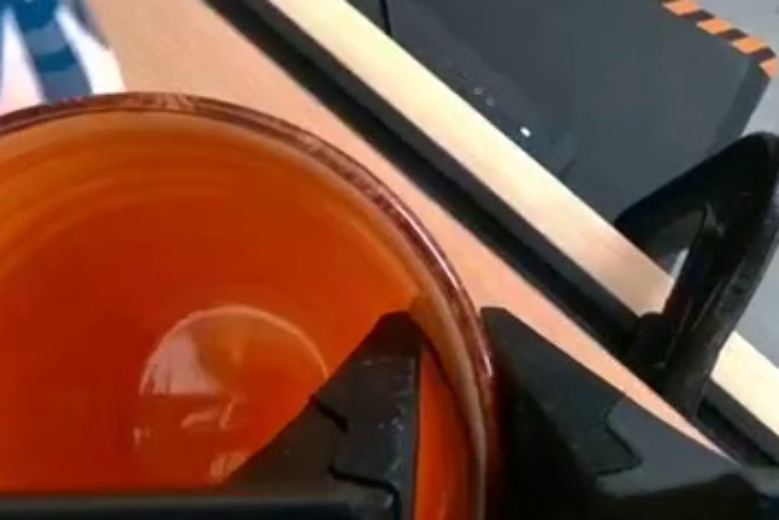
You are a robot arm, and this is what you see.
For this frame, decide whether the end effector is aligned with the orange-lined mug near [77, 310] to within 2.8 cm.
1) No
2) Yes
1
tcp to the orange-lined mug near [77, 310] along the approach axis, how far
1.3 cm.
